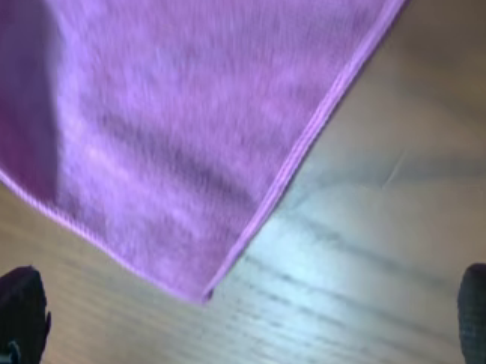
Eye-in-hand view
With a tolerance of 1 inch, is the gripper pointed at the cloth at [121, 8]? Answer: nope
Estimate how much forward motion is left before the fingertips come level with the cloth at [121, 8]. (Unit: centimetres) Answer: 14
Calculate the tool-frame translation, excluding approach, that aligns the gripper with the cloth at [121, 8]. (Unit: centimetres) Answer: left: 5, then up: 3
